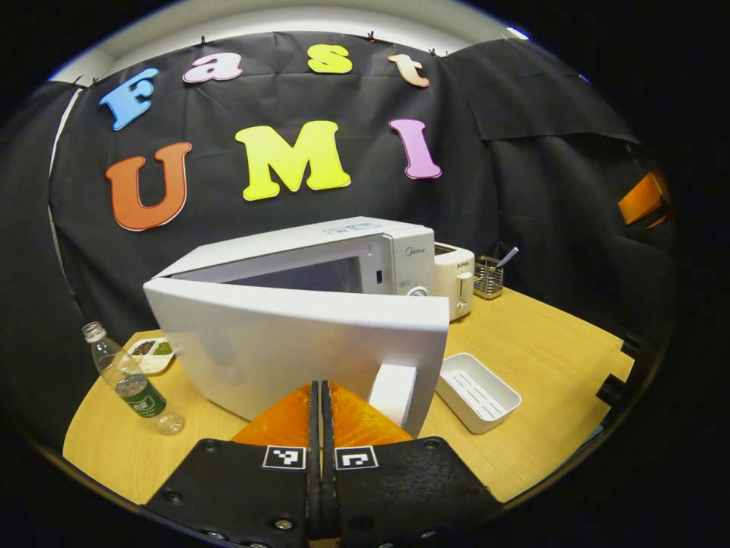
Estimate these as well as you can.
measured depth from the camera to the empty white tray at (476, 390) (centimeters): 30.1
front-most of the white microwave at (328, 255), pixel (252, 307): pixel (252, 307)
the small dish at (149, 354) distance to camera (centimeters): 36.4
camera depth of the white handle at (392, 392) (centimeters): 11.7
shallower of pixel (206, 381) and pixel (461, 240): pixel (206, 381)
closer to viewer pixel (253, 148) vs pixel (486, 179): pixel (253, 148)
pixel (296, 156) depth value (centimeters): 66.7
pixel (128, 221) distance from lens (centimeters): 44.6
